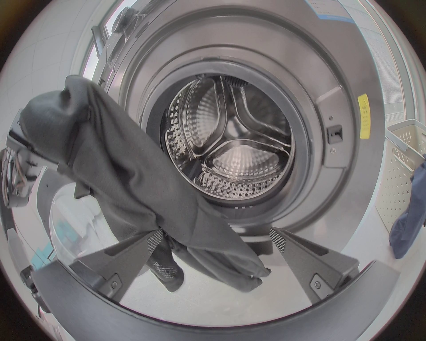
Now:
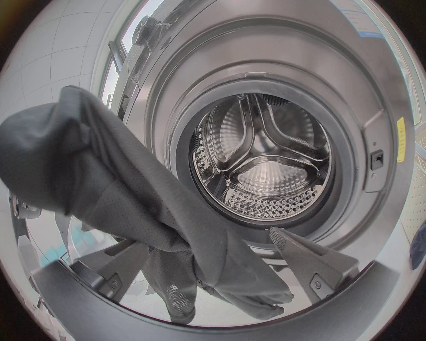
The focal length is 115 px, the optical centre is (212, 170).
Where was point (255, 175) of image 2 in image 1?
[231, 160]
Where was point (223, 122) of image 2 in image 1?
[200, 108]
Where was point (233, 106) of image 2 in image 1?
[209, 92]
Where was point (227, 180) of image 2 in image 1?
[203, 164]
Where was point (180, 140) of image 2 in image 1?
[150, 119]
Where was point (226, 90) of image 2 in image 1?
[187, 71]
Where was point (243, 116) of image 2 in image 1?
[218, 102]
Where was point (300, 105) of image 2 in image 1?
[251, 81]
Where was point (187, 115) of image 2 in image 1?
[155, 95]
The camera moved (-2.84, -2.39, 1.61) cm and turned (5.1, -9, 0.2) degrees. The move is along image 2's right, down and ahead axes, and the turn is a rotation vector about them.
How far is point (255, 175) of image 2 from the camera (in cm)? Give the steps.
Same point in image 1: (231, 160)
Lens distortion: small
Without the rotation = (231, 160) rotated by (-5.1, 9, -0.2) degrees = (250, 170)
Shift in x = 250 − 255 = -5 px, too small to triangulate
Estimated depth ≈ 47.7 cm
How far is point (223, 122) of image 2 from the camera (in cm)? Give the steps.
Same point in image 1: (200, 108)
Lens distortion: too large to triangulate
Estimated depth ≈ 44.8 cm
